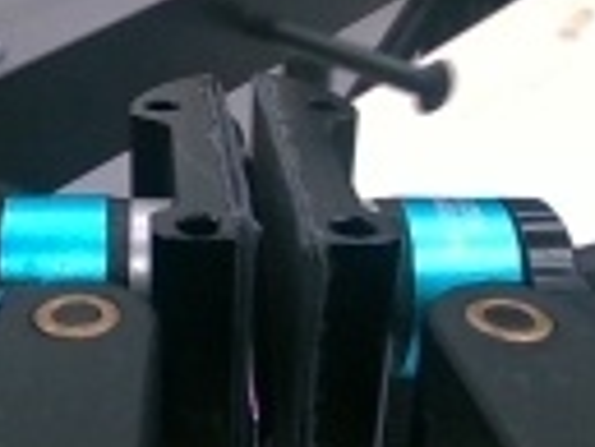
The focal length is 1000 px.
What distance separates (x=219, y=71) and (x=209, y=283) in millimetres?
107

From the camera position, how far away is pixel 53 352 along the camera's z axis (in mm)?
69

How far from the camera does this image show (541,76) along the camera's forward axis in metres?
0.539

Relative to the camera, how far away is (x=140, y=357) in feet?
0.228

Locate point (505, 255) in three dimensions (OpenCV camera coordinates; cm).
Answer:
(1.7, 0.3, 9.0)

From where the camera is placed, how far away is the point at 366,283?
83 mm

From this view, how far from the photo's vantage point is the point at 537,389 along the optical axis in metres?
0.070

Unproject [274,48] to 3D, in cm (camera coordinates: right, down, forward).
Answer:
(-0.5, -3.4, 19.4)

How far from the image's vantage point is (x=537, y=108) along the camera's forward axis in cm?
51.4

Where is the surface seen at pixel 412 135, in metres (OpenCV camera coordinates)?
(0.054, -0.043, 0.494)

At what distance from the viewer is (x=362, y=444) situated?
0.293ft

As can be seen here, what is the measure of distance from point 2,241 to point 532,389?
0.150 ft

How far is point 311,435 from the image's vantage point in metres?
0.088

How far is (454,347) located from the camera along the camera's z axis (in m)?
0.074
